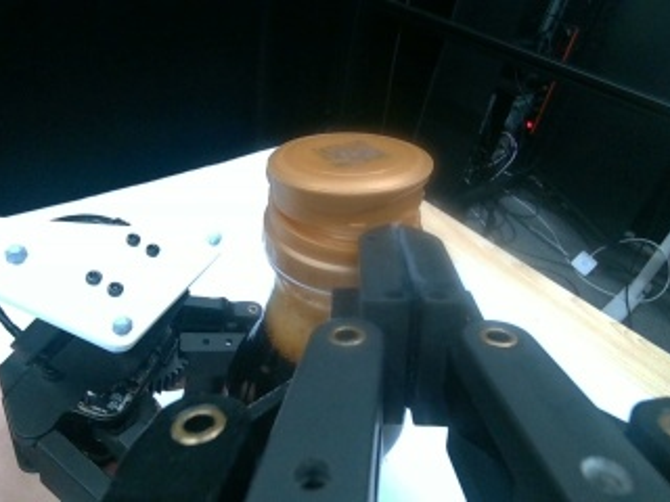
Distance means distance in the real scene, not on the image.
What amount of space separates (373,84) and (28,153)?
0.865m

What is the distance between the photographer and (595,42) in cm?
153.7

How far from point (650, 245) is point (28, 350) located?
1.698m

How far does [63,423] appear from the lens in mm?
150

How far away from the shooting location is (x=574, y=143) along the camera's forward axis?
1.639 meters

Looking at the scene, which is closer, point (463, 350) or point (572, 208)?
point (463, 350)

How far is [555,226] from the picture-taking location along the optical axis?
170.6 cm

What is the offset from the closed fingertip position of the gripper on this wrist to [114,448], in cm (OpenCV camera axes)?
(-8.9, 6.1, 4.6)

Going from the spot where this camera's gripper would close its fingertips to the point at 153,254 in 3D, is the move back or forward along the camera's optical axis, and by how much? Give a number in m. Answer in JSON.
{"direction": "forward", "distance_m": 0.038}

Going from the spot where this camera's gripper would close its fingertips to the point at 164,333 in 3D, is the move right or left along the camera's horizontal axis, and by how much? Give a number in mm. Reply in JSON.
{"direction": "left", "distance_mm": 81}

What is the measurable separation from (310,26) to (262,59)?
0.554 feet

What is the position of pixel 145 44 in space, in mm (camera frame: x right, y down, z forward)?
(-374, -408, 917)

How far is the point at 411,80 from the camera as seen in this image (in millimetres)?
1311

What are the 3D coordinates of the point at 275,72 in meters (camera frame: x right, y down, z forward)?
(-0.154, -0.465, 1.189)

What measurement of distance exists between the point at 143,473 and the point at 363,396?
27 mm

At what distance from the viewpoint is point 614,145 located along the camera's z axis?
148.2cm

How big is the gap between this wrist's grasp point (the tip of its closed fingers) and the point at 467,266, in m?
0.410

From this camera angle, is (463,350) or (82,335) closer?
(463,350)

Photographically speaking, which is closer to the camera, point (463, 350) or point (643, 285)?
point (463, 350)

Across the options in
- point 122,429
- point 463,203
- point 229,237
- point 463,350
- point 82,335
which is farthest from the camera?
point 463,203

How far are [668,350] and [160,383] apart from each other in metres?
1.555

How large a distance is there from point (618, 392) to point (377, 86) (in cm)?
111.6

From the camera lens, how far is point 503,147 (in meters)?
1.757

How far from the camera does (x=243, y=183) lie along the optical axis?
21.35 inches

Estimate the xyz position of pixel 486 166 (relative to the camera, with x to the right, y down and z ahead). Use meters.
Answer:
(0.597, -0.333, 1.758)

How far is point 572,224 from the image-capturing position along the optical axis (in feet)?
5.467

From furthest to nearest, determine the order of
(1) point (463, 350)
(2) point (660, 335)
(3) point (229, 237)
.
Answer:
(2) point (660, 335) → (3) point (229, 237) → (1) point (463, 350)
